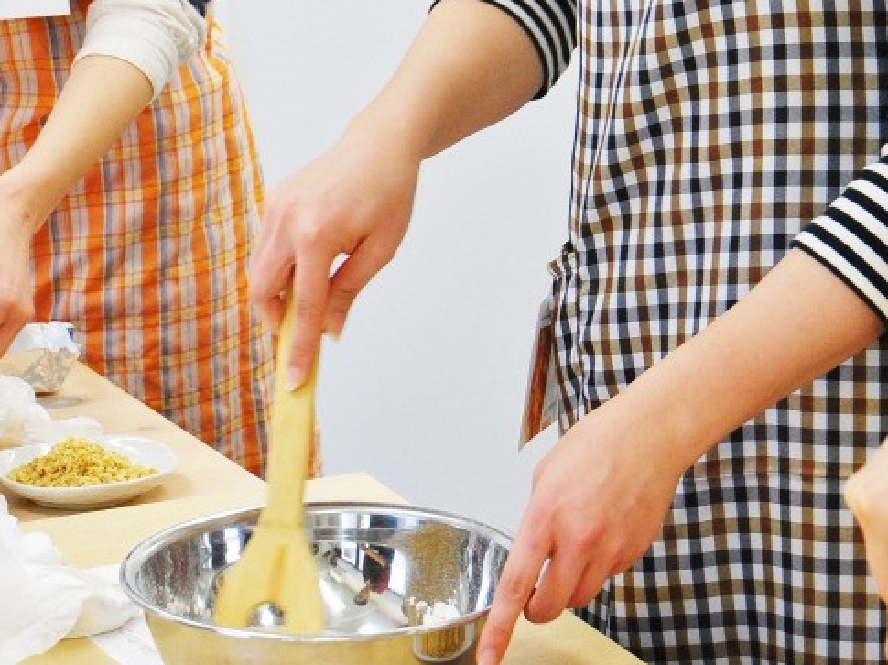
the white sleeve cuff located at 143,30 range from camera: 240 cm.
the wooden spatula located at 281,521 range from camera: 162 cm.
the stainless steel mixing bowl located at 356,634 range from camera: 152 cm.
